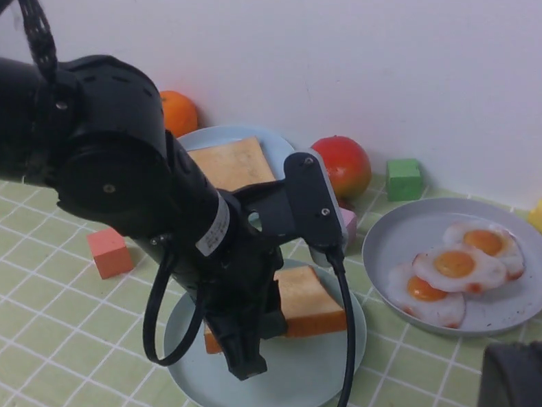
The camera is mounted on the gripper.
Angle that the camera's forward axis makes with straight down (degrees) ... 50°
